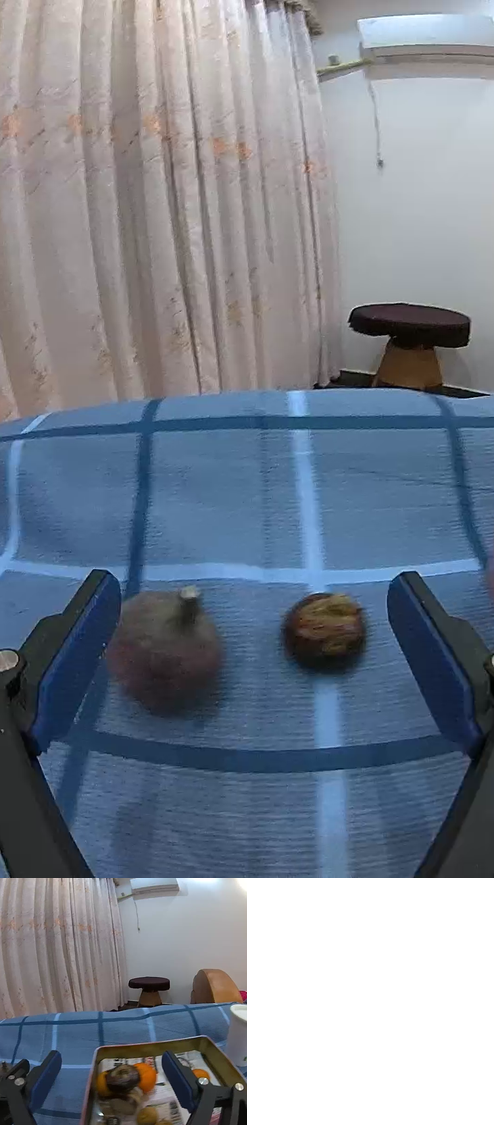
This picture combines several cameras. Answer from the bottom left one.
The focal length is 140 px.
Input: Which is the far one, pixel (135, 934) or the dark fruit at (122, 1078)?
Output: pixel (135, 934)
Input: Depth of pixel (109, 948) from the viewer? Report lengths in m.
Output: 2.052 m
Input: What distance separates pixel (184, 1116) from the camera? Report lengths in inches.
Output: 4.9 in
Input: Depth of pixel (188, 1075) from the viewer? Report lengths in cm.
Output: 7.9 cm
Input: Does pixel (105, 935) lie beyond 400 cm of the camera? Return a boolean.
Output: false
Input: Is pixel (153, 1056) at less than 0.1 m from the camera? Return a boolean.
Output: false
